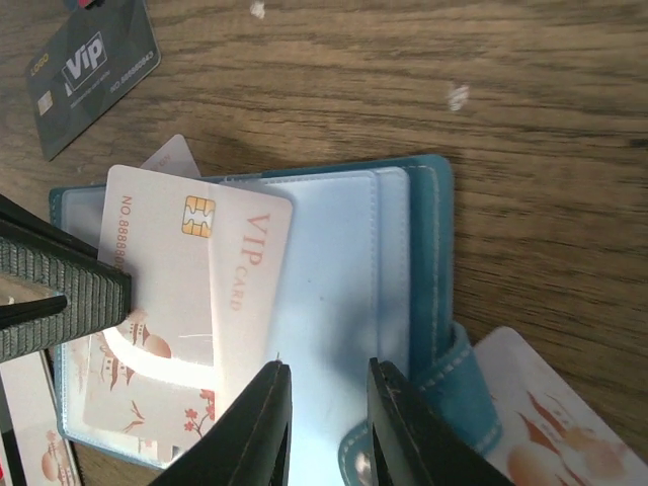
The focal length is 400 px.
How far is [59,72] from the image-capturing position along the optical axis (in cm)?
18.4

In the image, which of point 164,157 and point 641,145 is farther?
point 164,157

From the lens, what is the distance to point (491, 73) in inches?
3.86

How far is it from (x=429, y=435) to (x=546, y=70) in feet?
0.281

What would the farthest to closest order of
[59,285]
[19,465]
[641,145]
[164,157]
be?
1. [19,465]
2. [164,157]
3. [59,285]
4. [641,145]

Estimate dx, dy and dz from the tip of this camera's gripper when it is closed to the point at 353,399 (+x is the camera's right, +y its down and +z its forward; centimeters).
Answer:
(0.7, 0.6, 0.8)

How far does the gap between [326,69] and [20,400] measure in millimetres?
209

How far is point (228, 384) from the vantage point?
11.8 centimetres

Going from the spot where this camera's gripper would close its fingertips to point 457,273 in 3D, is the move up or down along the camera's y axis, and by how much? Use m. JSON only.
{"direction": "up", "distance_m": 0.026}

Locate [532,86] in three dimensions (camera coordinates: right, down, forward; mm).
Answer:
(50, -37, 94)

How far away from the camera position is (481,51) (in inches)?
3.91

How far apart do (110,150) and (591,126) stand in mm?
170

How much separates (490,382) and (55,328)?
117 mm

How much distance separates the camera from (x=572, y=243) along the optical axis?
0.294 ft

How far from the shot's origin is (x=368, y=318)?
100 millimetres

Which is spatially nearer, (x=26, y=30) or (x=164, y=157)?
(x=164, y=157)

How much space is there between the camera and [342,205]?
10.4cm

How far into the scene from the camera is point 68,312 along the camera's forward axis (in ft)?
0.359

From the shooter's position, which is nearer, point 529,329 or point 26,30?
point 529,329

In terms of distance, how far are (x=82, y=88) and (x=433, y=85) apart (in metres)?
0.157

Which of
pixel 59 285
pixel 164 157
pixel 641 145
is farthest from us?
pixel 164 157

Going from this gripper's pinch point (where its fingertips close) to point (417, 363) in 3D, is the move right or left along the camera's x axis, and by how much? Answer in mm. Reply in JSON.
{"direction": "right", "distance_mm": 22}

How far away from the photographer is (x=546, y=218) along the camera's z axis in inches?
3.62

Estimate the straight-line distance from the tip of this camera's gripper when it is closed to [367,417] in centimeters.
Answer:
1.4

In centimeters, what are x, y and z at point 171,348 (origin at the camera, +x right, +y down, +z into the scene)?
(-4.6, 3.3, 12.1)

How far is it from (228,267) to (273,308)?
0.018 m

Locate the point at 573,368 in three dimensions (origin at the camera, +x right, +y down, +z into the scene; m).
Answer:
(0.057, 0.028, 0.089)
